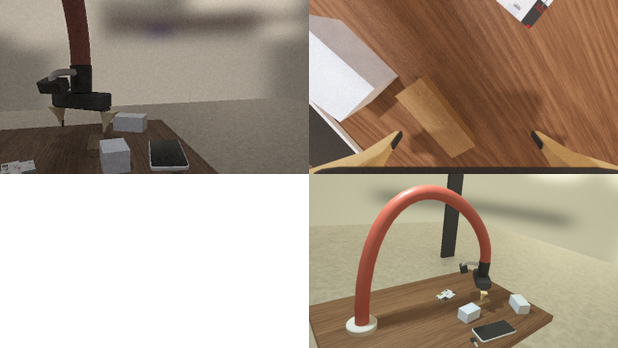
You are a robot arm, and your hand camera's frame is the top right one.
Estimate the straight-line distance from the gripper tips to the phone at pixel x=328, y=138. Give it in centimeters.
Roughly 17.2cm.
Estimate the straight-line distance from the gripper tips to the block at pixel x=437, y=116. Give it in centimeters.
Roughly 3.9cm.
